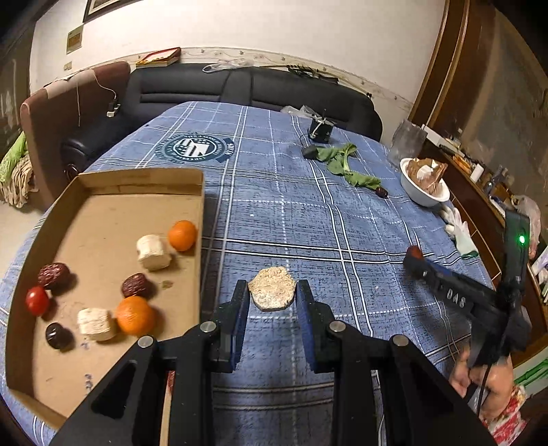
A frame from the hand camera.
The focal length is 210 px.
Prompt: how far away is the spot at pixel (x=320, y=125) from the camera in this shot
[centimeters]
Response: 46.5 centimeters.

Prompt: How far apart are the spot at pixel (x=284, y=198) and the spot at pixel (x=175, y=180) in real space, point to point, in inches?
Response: 5.9 inches.

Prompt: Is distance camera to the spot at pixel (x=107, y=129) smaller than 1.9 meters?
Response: Yes.

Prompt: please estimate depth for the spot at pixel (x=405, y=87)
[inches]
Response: 43.6 inches.

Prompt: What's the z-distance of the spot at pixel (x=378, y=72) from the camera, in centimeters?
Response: 107.6 centimeters.

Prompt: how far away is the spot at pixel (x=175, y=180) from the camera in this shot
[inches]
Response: 9.8 inches.

